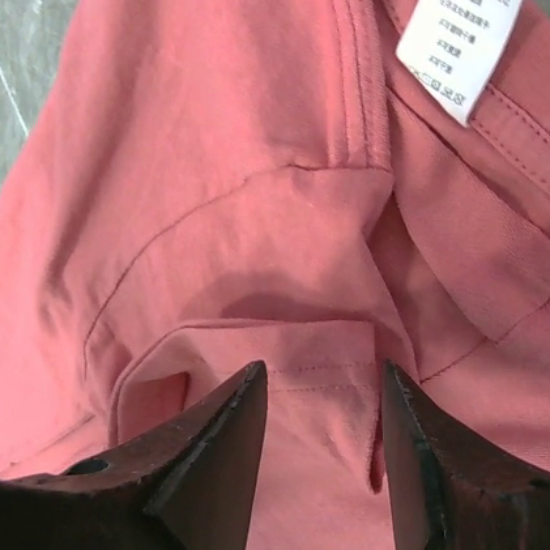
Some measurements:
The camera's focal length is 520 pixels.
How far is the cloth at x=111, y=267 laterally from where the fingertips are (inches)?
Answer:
Left by 4.0 in.
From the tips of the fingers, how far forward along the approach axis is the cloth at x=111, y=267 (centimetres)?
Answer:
8.4 cm.
